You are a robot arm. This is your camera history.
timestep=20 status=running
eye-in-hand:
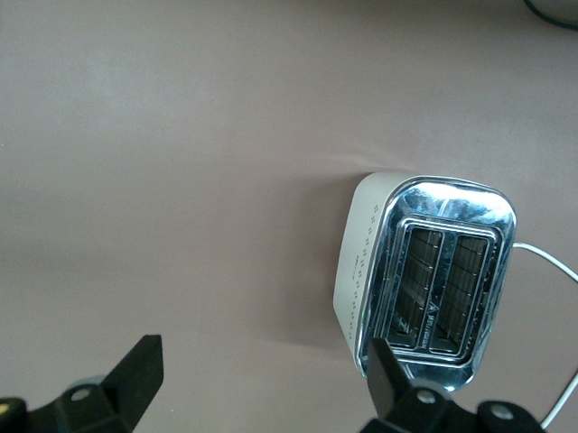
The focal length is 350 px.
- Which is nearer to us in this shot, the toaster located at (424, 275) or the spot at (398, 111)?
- the toaster located at (424, 275)
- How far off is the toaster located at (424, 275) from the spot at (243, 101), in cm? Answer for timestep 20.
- 34.7 centimeters
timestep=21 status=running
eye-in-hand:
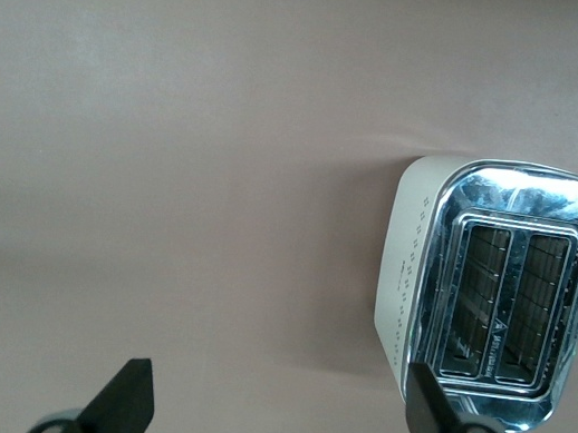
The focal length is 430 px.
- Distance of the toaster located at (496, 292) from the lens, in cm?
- 36.6 centimeters
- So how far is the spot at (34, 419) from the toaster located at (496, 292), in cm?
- 60.8 centimeters
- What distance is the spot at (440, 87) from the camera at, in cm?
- 51.3 centimeters
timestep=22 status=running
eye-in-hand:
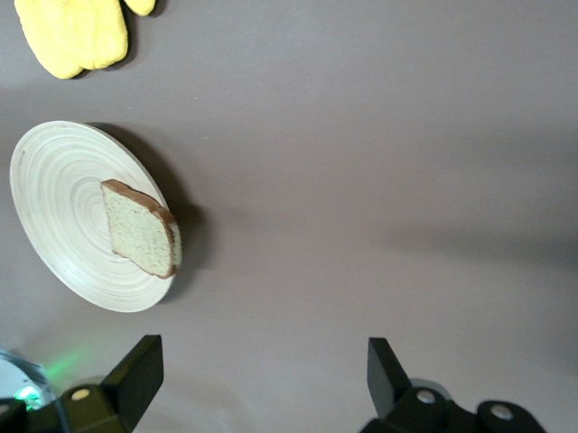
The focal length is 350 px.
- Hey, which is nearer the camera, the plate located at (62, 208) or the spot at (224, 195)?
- the spot at (224, 195)
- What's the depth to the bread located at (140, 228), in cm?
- 44.9 centimeters
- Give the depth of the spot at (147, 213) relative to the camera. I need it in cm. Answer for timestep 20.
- 53.4 centimeters
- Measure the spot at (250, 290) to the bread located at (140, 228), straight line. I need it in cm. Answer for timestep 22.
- 16.8 centimeters
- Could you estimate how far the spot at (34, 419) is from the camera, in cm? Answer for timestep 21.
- 59.6 centimeters
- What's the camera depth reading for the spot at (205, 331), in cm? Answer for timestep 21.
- 57.1 centimeters
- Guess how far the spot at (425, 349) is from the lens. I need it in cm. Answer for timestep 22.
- 43.0 centimeters
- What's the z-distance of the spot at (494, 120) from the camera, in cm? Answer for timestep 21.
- 51.8 centimeters
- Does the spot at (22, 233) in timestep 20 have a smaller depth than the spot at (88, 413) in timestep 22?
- no
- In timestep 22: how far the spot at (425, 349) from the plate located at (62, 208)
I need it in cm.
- 56.2 centimeters
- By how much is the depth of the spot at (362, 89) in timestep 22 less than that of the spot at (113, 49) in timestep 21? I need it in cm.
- 16.9 centimeters
